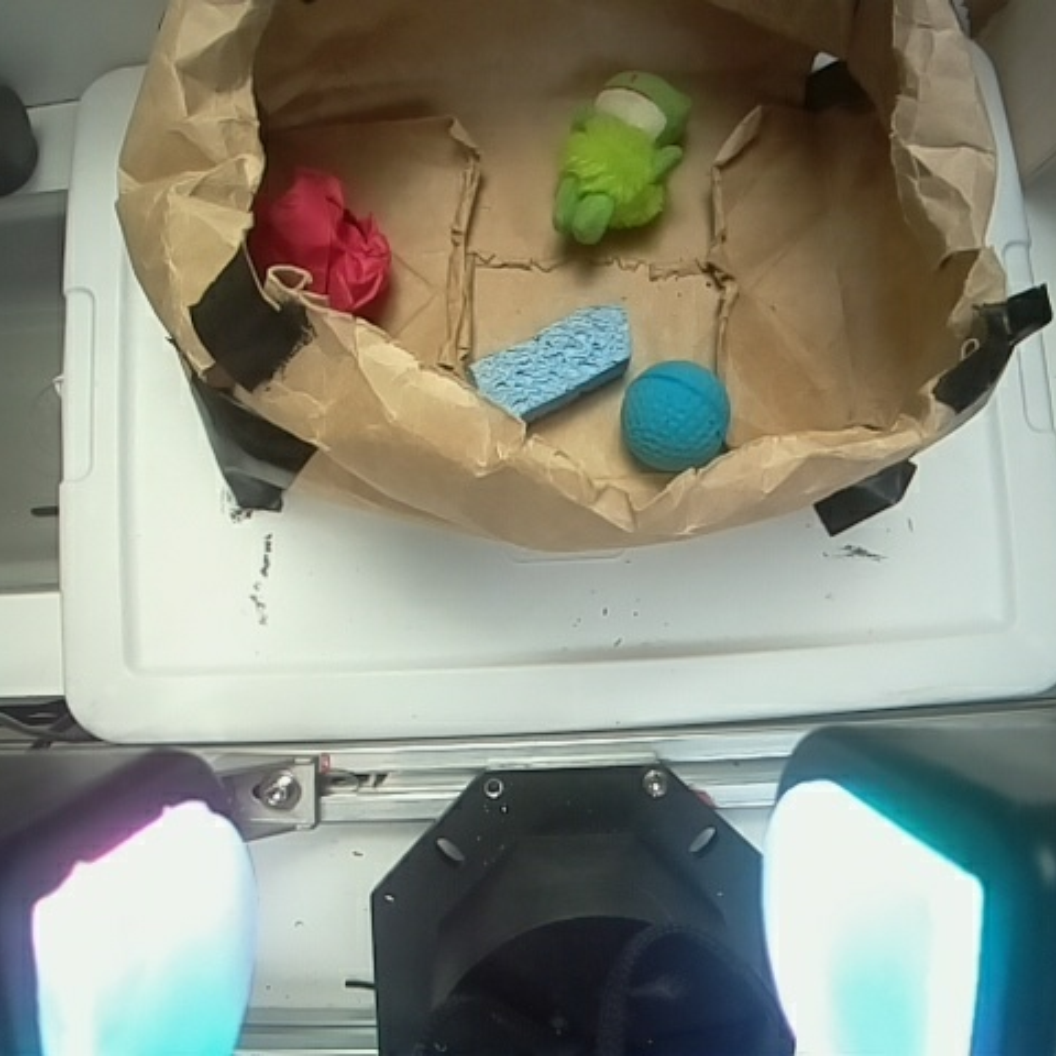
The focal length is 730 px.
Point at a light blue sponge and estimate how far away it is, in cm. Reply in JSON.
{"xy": [551, 359], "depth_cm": 27.7}
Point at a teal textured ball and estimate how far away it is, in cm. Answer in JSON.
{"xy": [674, 414], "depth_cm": 25.9}
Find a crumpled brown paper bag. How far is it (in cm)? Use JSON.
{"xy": [383, 419], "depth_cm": 17.6}
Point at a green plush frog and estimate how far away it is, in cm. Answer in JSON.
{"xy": [619, 157], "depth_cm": 27.3}
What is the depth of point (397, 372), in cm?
17.3
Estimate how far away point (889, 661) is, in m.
0.283
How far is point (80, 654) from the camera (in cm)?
29.4
